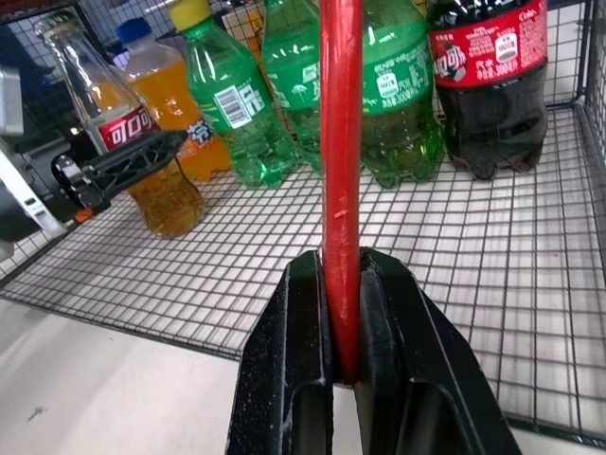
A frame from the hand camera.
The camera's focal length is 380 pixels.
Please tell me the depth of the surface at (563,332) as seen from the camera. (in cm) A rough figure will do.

About 15cm

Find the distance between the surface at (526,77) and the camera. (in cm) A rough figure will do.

About 21cm

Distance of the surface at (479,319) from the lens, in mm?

About 172mm

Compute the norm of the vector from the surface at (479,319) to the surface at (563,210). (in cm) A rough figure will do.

About 9cm

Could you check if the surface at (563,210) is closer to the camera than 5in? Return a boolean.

False

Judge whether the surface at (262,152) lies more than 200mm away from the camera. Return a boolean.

True

